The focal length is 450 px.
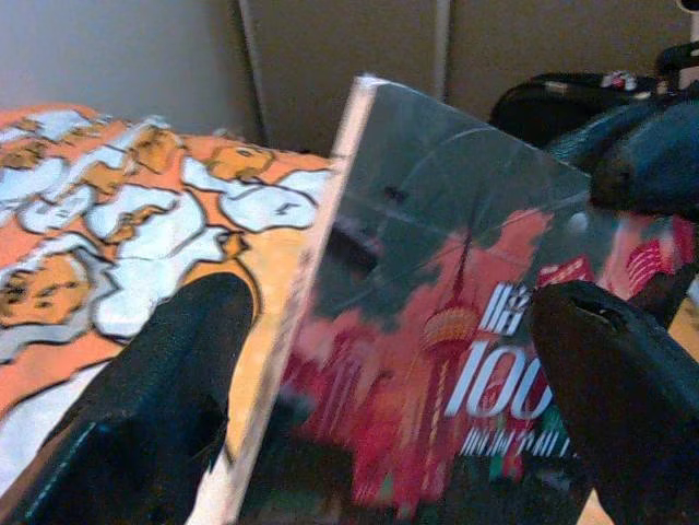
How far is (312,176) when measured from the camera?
647mm

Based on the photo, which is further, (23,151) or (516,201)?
(23,151)

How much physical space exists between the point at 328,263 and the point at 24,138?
1.01m

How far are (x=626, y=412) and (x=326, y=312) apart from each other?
64mm

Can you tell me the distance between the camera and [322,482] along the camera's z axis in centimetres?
12.4

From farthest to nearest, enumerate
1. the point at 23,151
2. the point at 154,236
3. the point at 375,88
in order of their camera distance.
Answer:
the point at 23,151 > the point at 154,236 > the point at 375,88

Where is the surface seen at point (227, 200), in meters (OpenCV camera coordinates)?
(-0.171, -0.087, 0.603)

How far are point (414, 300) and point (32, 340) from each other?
1.537ft

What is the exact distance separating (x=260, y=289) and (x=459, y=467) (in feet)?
1.14

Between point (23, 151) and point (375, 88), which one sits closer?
point (375, 88)

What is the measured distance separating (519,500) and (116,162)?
766mm

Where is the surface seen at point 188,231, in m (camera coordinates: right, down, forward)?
(-0.207, -0.042, 0.557)

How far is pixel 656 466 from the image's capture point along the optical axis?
6.4cm

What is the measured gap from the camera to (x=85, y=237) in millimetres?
570

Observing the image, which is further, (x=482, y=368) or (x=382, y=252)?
(x=482, y=368)

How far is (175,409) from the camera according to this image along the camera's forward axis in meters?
0.06

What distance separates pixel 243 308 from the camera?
98 millimetres

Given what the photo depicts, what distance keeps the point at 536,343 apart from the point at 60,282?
553 millimetres

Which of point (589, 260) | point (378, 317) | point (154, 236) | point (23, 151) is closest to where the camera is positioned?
point (378, 317)

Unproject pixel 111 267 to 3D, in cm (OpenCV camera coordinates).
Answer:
(-28.3, 0.2, 52.0)

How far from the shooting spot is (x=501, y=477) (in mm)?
155

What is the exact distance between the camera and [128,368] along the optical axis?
0.208ft

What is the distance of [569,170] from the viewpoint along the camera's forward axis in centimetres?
12.4
